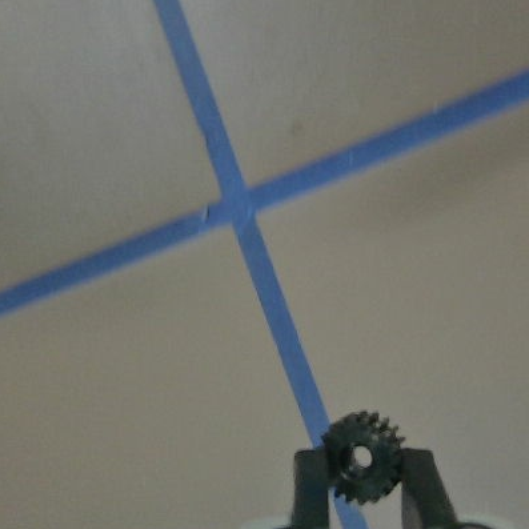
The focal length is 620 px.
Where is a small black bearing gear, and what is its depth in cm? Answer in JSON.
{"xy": [361, 443], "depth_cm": 15.3}
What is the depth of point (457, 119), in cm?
22.0
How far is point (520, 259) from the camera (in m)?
0.22
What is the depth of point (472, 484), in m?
0.23
